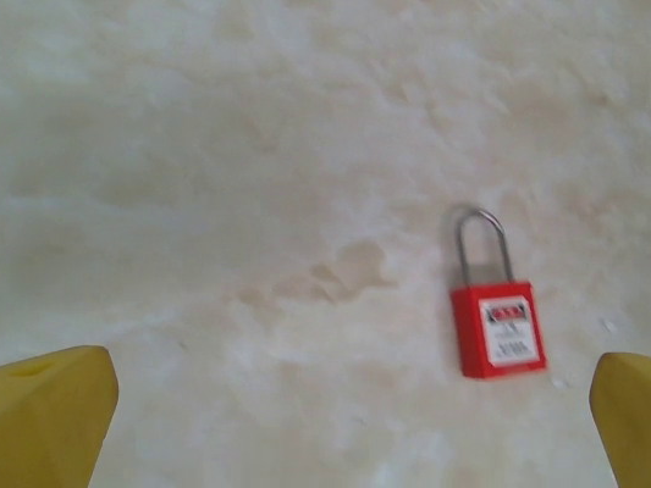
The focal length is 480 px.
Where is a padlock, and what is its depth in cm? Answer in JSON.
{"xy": [497, 326], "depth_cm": 23.7}
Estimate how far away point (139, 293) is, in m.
0.214
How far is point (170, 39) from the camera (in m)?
0.252
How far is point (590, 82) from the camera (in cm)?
33.1
